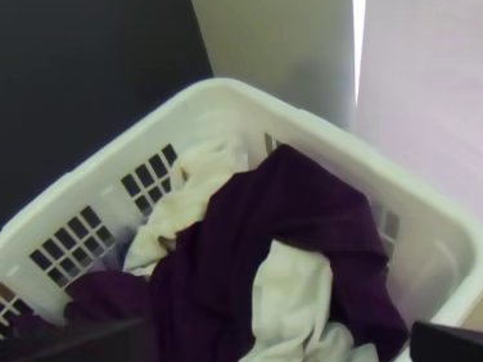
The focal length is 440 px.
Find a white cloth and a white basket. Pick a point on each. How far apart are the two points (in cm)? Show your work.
White cloth: at (204, 167), depth ≈ 52.1 cm
White basket: at (93, 206), depth ≈ 49.8 cm
Offset in the image plane ≈ 14.1 cm
Depth offset = 52.1 − 49.8 = 2.3 cm
Total distance = √(offset in the image plane² + depth offset²) = √(14.1² + 2.3²) = 14.3 cm
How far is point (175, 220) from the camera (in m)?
0.508
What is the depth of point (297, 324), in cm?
39.7
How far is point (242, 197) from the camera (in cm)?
47.1
